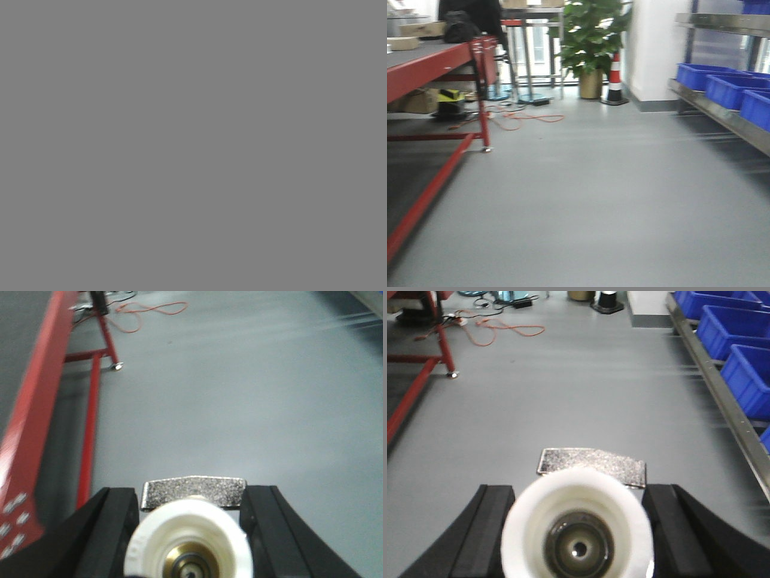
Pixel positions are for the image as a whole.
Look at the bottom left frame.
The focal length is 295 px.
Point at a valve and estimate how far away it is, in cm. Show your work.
Pixel: (188, 538)
Edges: (132, 536), (246, 536)
Apparent size = 246 − 132 = 114 px
Physical size ≈ 4.5 cm
Depth = focal length × physical size ÷ apparent size = 295 × 4.5 ÷ 114 = 11.6 cm
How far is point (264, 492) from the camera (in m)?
0.15
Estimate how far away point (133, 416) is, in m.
1.59
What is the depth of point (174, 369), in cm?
182.0
